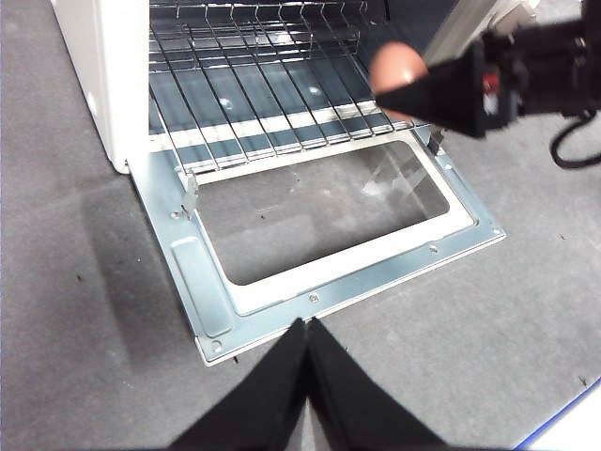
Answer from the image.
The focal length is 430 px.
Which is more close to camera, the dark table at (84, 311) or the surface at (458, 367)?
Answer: The dark table at (84, 311)
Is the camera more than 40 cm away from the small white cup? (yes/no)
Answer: Not in frame
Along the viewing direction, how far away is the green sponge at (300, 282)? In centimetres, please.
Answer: No green sponge in this image
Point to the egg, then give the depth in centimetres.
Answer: (398, 67), 32 cm
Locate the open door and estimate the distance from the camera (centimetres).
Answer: (330, 282), 32 cm
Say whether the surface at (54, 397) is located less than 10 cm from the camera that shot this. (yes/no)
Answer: No
